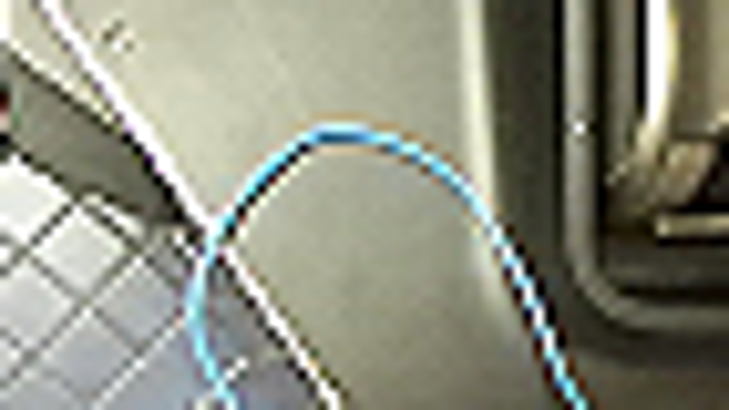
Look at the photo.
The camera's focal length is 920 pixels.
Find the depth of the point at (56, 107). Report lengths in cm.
42cm
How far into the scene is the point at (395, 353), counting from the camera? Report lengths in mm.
371mm
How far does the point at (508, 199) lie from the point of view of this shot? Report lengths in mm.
381mm
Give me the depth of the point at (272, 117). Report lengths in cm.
38cm
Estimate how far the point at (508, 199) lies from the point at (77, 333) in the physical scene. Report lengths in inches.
16in
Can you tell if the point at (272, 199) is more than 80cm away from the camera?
No
